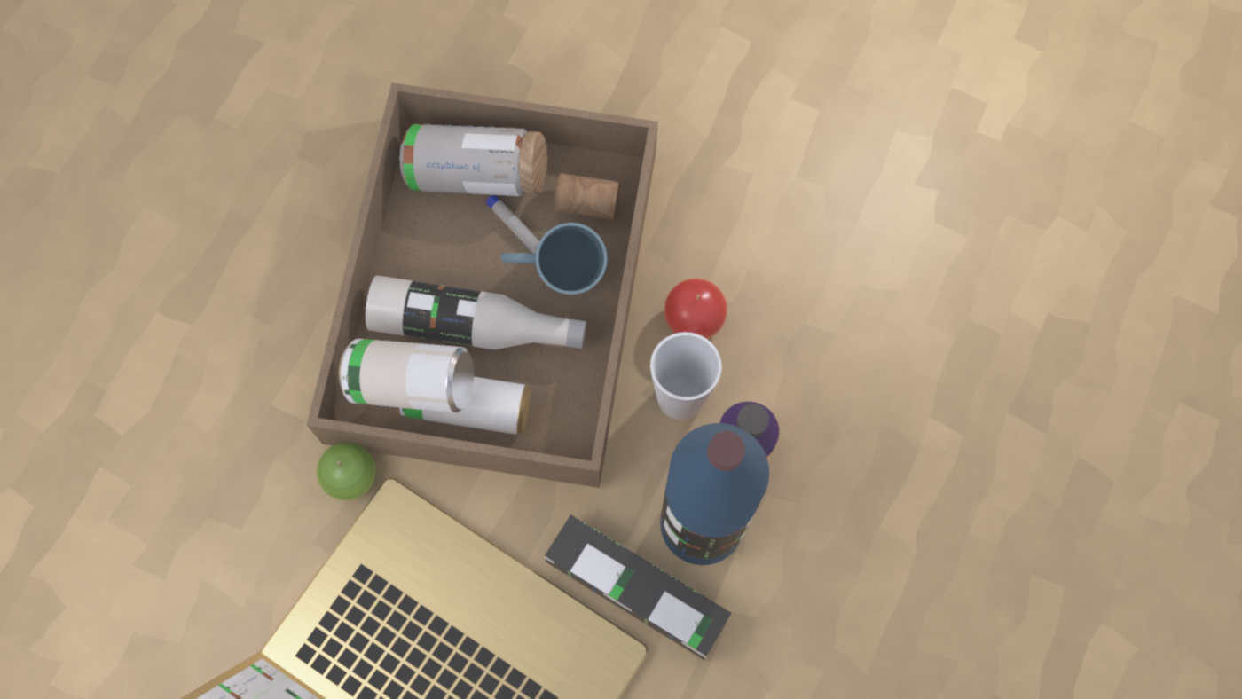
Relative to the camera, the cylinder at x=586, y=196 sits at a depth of 1.43 metres.
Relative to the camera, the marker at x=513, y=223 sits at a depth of 1.45 metres.
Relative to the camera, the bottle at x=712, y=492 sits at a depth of 1.10 metres.
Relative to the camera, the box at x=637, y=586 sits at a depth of 1.29 metres.
